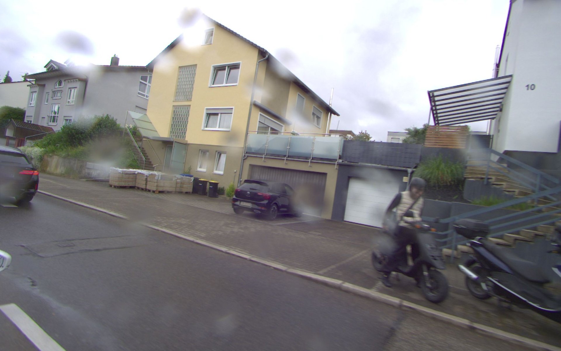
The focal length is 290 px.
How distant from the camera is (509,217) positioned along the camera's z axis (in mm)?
6589

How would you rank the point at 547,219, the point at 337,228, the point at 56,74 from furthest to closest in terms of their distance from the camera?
the point at 56,74, the point at 337,228, the point at 547,219

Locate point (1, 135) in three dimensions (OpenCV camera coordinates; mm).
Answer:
(-31684, -5230, 32648)

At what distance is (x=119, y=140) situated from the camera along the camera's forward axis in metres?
20.6

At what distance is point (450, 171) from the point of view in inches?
420

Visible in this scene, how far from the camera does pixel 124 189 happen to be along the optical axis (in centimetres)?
1529

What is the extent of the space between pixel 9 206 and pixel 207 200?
8.35 meters

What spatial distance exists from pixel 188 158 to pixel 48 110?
24432mm

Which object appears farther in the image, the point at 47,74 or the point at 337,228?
the point at 47,74

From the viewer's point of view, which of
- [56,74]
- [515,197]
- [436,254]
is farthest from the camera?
[56,74]

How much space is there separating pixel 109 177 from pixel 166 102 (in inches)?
259

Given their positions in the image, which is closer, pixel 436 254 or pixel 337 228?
pixel 436 254

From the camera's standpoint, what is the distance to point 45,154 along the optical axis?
2000 cm

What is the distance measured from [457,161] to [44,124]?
4023 cm

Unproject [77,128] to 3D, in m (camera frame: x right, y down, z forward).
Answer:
(-13.84, -3.56, 19.52)

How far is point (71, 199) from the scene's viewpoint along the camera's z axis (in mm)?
9922

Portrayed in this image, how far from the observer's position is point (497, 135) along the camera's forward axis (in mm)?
14248

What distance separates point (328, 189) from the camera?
1425cm

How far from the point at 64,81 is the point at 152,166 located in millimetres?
19246

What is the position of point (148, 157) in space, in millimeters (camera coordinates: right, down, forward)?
(-10040, -1870, 21800)

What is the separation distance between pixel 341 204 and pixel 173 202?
7719 millimetres

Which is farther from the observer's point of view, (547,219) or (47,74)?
(47,74)

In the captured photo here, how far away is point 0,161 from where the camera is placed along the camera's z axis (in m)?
7.08
